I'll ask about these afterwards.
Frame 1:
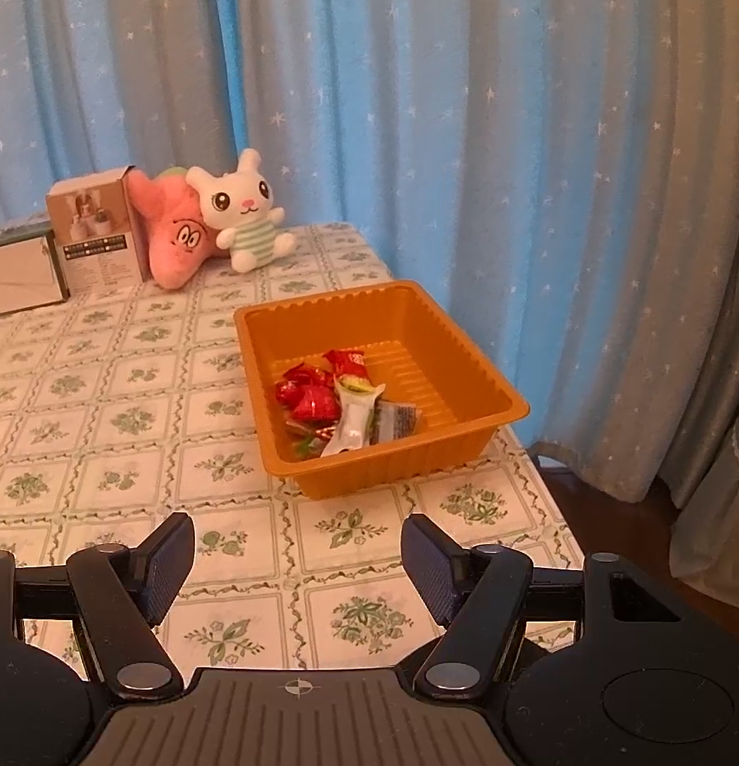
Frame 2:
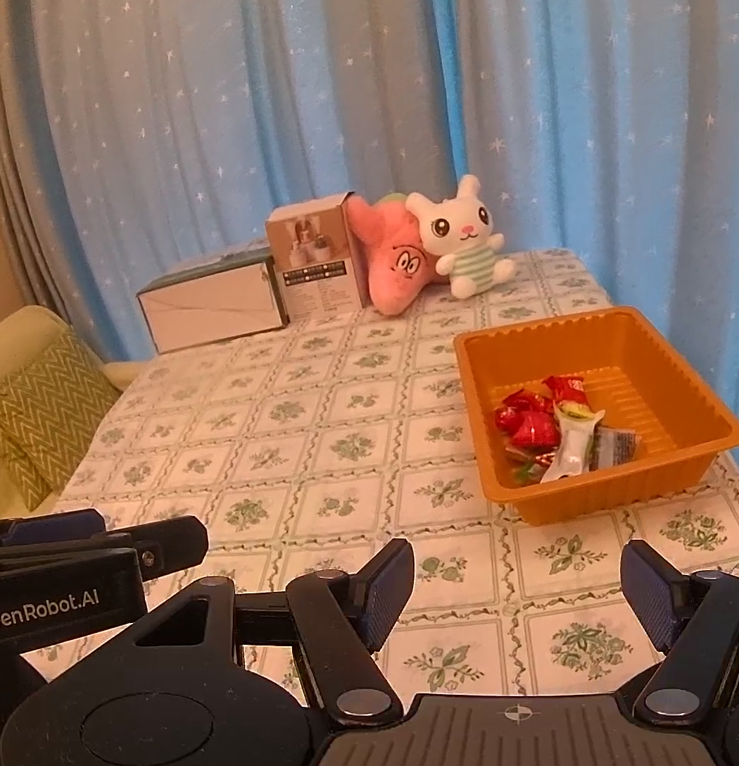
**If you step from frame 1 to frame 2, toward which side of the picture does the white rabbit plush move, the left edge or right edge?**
Right edge

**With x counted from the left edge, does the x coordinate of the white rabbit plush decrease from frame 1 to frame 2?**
No

